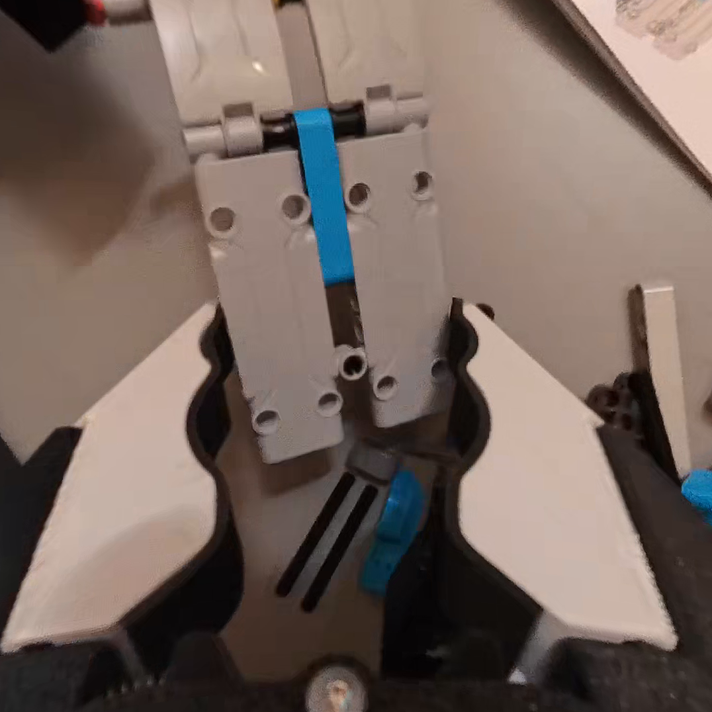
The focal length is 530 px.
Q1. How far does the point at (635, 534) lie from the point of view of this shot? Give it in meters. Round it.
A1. 0.07 meters

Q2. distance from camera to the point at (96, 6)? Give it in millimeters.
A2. 110 millimeters

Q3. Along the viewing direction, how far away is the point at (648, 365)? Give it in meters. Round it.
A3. 0.15 meters

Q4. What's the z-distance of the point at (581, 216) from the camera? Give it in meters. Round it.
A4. 0.16 meters

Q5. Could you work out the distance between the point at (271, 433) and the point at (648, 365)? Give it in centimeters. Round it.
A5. 11 centimeters

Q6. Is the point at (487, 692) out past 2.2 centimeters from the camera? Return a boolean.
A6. true

